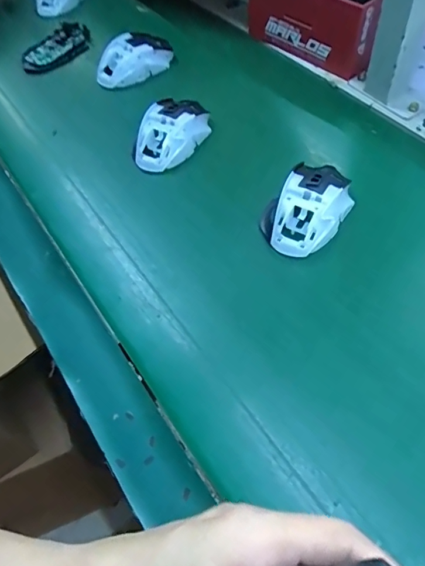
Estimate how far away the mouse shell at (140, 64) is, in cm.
58.5
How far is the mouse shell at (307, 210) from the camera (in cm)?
42.2
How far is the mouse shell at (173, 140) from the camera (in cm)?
49.8
